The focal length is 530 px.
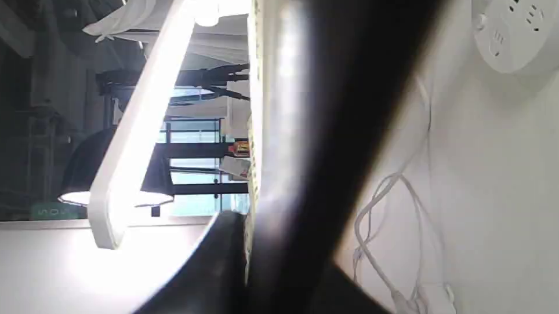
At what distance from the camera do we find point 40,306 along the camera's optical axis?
3555mm

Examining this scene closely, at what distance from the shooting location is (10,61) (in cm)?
459.0

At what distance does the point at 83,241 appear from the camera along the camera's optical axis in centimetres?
374.0

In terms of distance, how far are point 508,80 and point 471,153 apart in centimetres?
11.0

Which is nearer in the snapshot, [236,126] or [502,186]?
[502,186]

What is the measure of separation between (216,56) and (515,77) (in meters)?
2.339

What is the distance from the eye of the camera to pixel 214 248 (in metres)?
0.096

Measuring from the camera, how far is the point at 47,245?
370.3 centimetres

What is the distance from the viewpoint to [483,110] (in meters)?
0.596

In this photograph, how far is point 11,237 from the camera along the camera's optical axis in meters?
3.708

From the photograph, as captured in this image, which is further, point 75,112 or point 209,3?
point 75,112

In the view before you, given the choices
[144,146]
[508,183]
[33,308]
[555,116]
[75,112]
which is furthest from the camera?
[75,112]

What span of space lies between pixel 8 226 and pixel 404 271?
3581 millimetres

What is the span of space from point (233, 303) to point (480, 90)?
58.2cm

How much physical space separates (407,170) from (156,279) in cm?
315.9

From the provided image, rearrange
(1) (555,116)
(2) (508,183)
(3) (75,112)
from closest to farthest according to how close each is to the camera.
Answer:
(1) (555,116)
(2) (508,183)
(3) (75,112)

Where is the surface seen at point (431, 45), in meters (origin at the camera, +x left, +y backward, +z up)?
(-0.209, -0.729, 0.154)

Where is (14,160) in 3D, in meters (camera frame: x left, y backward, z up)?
(2.229, -4.380, -0.027)

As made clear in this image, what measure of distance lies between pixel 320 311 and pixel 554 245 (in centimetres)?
47.6

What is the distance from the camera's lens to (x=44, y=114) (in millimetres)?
4739

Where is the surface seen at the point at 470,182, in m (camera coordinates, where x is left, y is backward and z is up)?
(-0.223, -0.633, -0.029)

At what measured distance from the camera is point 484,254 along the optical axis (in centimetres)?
60.9

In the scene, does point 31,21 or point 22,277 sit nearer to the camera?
point 22,277
